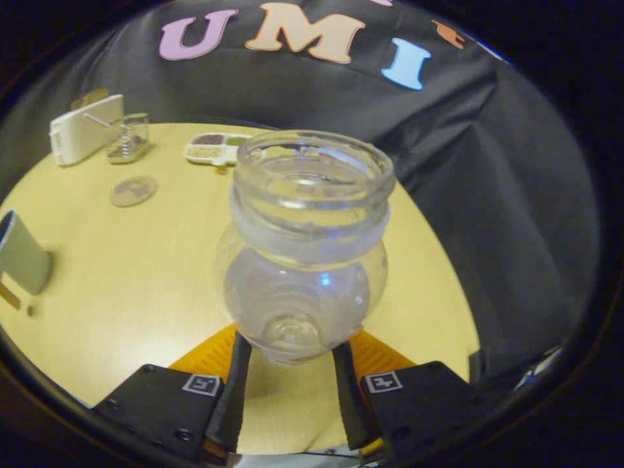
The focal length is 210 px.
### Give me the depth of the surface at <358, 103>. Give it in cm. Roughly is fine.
I'd say 55 cm.

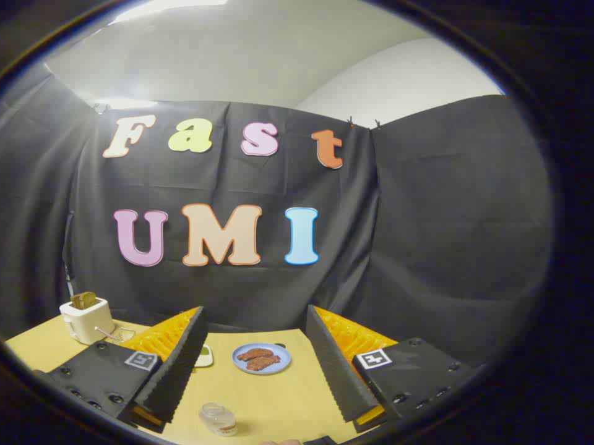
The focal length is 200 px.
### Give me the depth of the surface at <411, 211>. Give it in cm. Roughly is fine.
I'd say 80 cm.

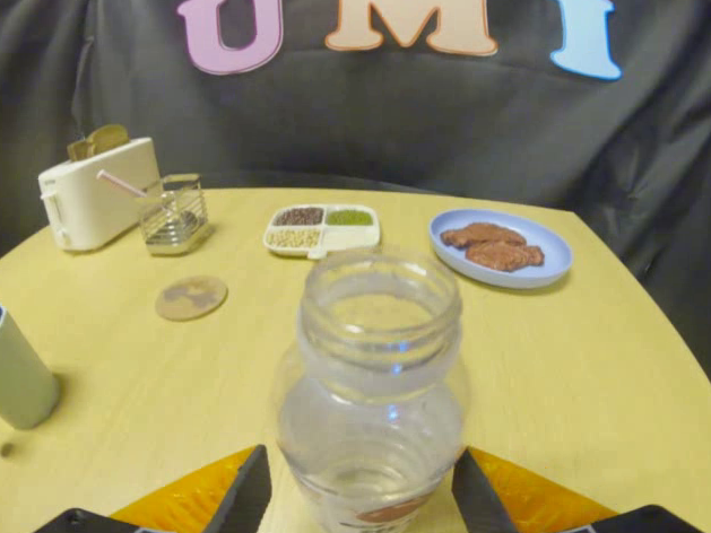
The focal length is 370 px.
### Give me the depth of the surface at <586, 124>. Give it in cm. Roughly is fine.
I'd say 58 cm.

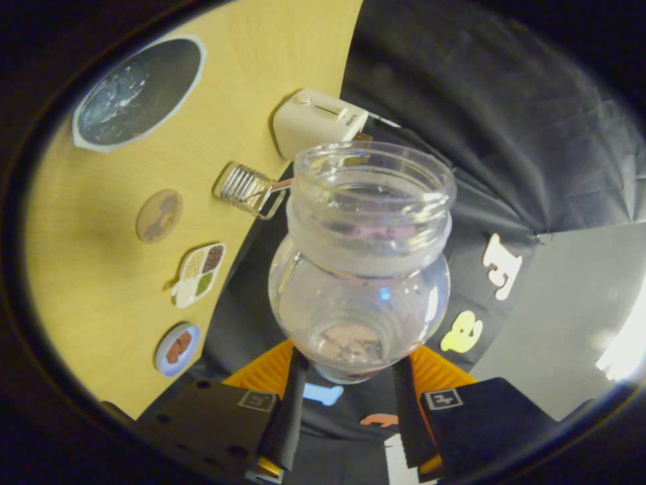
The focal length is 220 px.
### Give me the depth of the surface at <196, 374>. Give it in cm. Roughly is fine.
I'd say 64 cm.

